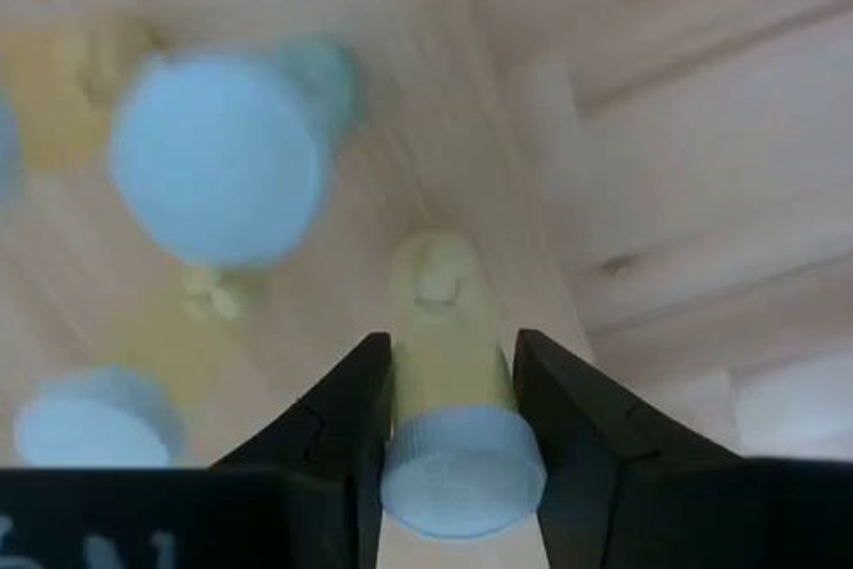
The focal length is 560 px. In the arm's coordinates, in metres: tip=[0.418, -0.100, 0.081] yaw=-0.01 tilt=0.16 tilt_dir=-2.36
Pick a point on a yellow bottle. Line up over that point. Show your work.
Yellow bottle: at (442, 337)
Spot straight below the gripper: (449, 353)
Error right in the image ≈ -0.001 m
Error up in the image ≈ 0.009 m
Image right, in the arm's axes = (cos(yaw), sin(yaw)) = (cos(-0.01), sin(-0.01)) = (1.000, -0.010)
Image up, in the arm's axes = (-sin(yaw), cos(yaw)) = (0.010, 1.000)
Move = error right × image right + error up × image up = -0.001 × (1.000, -0.010) + 0.009 × (0.010, 1.000) = (-0.001, 0.009) m
Target = tip + move = (0.418, -0.100) + (-0.001, 0.009) = (0.417, -0.091) m
Distance to move = √((-0.001)² + 0.009²) = 0.009 m
Lined up before moving (within 0.02 m)? 0.009 < 0.02, so yes
